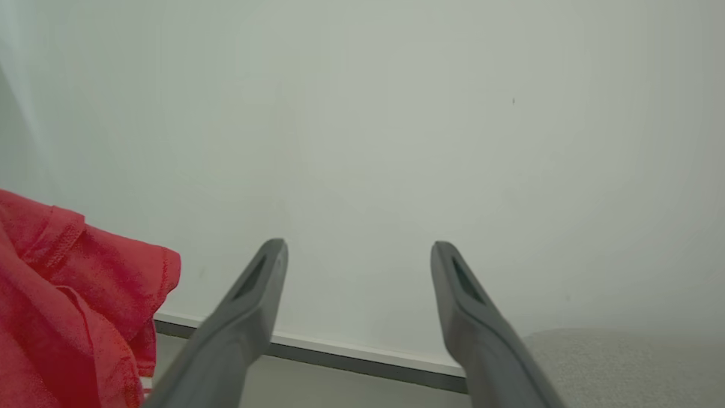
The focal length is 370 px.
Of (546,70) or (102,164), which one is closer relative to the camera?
(546,70)

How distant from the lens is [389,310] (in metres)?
0.752

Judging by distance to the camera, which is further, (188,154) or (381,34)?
(188,154)

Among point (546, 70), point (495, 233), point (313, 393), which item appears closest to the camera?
point (546, 70)

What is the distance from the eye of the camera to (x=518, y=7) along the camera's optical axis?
55.9 centimetres

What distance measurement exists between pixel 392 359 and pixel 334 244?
0.939 ft

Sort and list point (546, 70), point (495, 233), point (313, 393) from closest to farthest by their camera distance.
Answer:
point (546, 70), point (495, 233), point (313, 393)

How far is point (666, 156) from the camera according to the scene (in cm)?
56.1

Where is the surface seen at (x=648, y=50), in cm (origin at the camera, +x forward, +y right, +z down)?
(53.2, 42.1, -22.6)

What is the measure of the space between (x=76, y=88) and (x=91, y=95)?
42 millimetres

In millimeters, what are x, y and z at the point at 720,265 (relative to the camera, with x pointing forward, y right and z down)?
(582, 605, 103)

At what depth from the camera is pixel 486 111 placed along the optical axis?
1.995 ft

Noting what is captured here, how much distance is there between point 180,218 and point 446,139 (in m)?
0.596

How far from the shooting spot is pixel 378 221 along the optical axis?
2.313 ft

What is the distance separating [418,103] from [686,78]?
39.8 centimetres

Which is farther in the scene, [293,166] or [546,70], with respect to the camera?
[293,166]

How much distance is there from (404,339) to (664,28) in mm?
690

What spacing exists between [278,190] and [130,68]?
38.2 centimetres

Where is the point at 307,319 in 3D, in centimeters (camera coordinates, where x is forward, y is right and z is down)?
(80.7, -12.4, 26.1)

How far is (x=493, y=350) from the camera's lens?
0.072 m

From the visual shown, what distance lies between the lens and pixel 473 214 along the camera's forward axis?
0.658 m

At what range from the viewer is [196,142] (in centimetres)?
74.9

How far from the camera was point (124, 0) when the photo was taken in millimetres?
700
